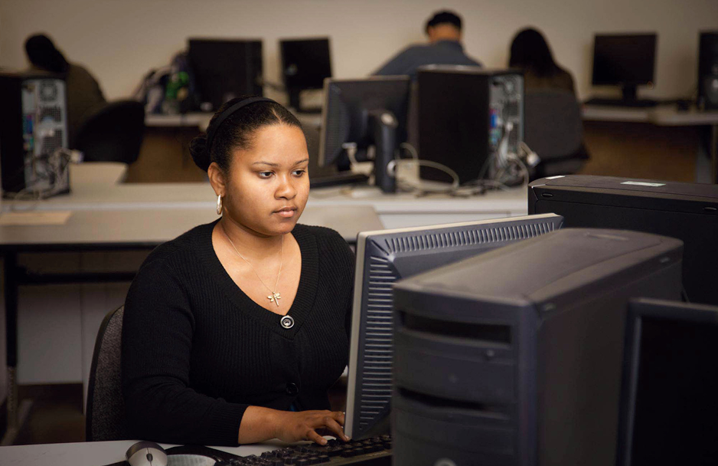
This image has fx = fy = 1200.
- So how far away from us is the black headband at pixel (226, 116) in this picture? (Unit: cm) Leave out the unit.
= 224.9
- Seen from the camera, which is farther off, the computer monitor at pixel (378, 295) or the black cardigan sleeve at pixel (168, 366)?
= black cardigan sleeve
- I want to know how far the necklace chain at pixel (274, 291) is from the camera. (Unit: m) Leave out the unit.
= 2.233
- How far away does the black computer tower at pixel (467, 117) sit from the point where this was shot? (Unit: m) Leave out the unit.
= 3.864
